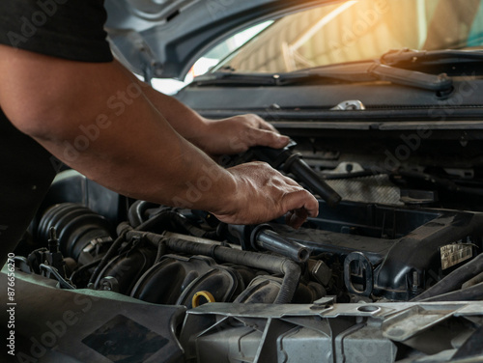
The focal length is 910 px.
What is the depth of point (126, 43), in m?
2.251
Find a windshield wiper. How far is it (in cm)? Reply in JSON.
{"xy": [333, 74], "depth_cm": 191.9}
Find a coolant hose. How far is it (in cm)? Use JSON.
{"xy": [234, 259], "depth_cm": 157.7}
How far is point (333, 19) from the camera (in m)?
2.000
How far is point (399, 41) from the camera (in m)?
1.882
